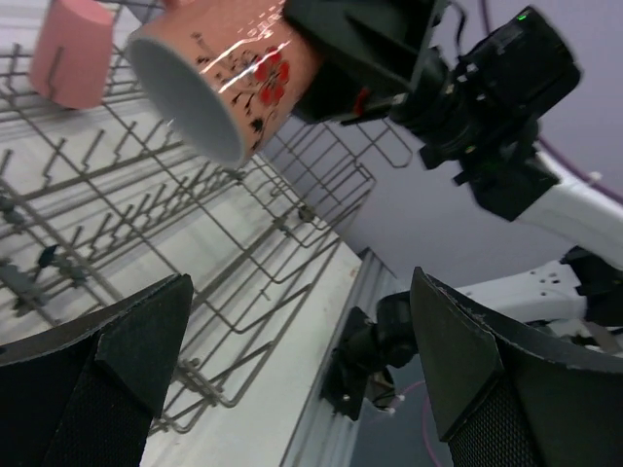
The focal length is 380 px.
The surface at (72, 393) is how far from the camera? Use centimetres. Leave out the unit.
8.1
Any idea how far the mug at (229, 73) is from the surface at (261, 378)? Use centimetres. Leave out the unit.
39.9
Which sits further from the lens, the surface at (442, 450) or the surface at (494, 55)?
surface at (442, 450)
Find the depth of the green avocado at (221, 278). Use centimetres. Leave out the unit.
Green avocado not found.
